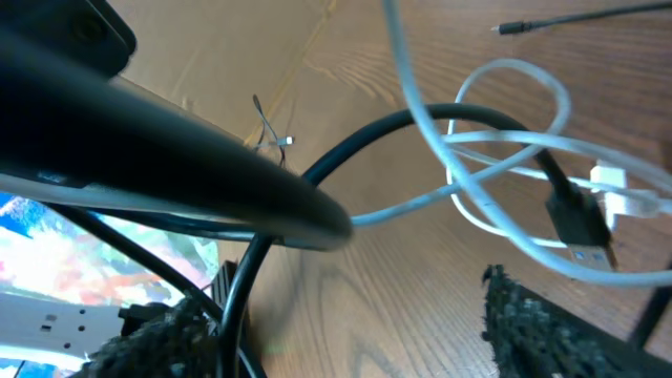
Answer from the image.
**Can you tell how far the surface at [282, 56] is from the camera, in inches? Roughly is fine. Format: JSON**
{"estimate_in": 34}

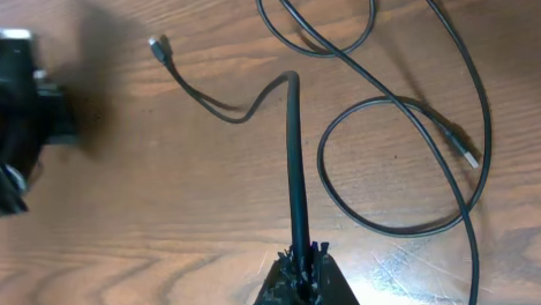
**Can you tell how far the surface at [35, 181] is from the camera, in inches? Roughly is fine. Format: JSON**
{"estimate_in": 20}

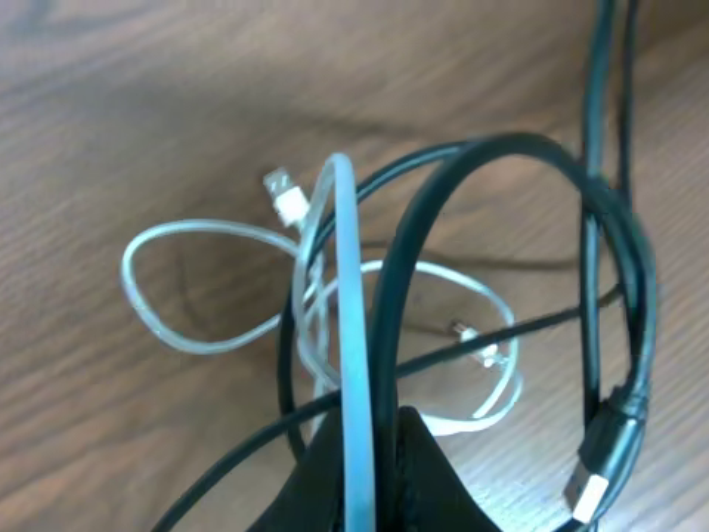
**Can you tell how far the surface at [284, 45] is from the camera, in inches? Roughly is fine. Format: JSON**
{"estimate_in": 11}

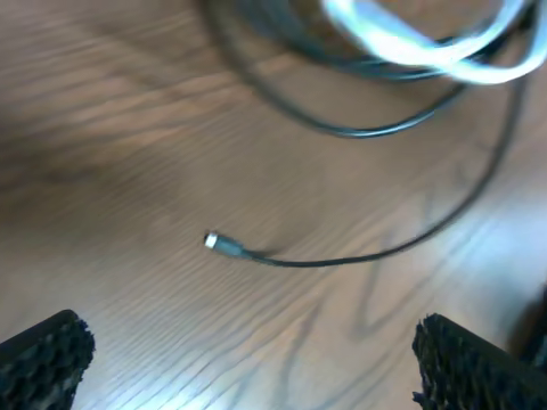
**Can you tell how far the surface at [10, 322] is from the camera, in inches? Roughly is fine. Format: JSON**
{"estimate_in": 8}

